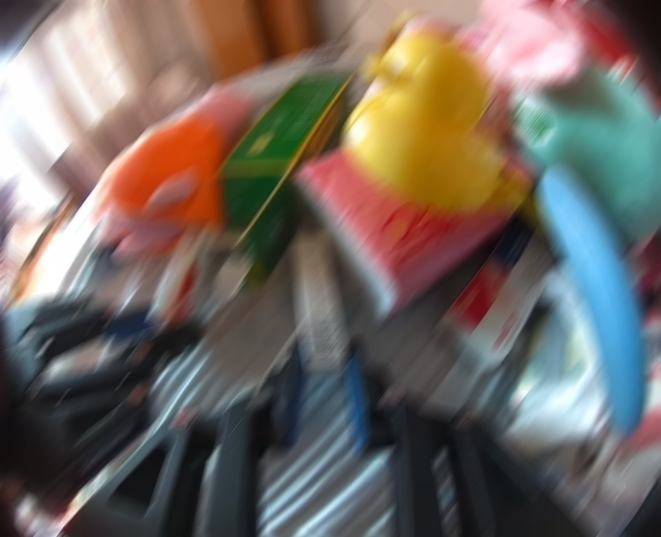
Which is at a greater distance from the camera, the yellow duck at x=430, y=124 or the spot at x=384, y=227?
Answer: The spot at x=384, y=227
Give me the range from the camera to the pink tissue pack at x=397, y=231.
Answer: Approx. 0.110m
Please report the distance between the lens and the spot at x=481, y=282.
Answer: Approx. 0.118m
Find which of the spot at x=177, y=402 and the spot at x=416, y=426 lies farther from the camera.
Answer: The spot at x=177, y=402
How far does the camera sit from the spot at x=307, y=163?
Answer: Approx. 0.152m
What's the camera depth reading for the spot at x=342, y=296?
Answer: Approx. 0.149m
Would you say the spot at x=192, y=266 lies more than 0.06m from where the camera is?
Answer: Yes
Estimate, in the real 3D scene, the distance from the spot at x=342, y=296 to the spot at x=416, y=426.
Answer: Approx. 0.095m
